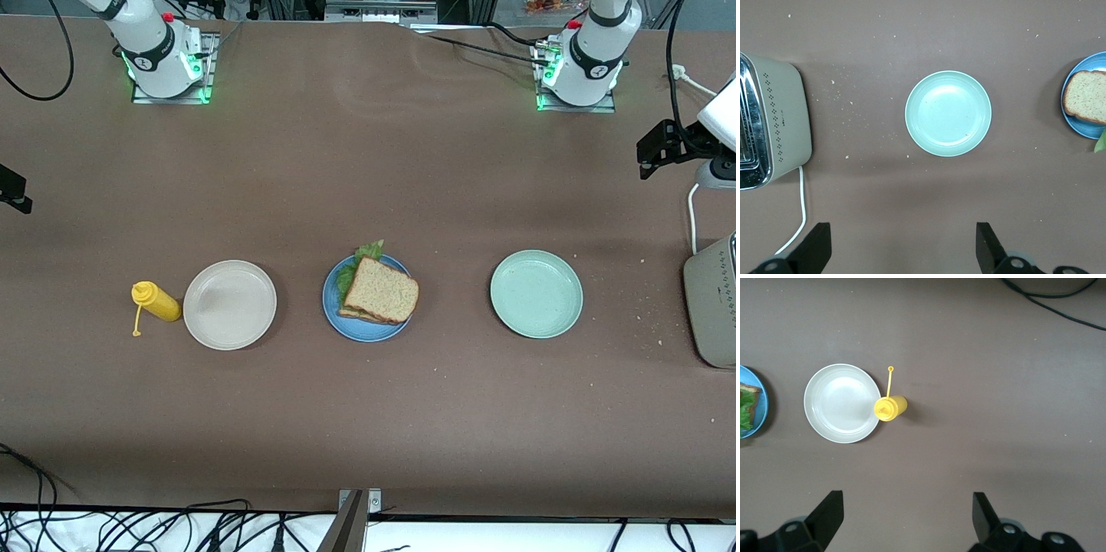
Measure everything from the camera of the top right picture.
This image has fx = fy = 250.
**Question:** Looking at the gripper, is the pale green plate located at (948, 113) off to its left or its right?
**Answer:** Hmm, right.

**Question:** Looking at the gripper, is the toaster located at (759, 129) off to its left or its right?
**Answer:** Hmm, left.

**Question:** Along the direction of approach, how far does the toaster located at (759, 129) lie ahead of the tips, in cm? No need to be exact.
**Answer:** About 26 cm along the axis.

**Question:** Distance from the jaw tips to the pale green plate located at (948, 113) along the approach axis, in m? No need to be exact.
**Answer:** Close to 0.43 m.

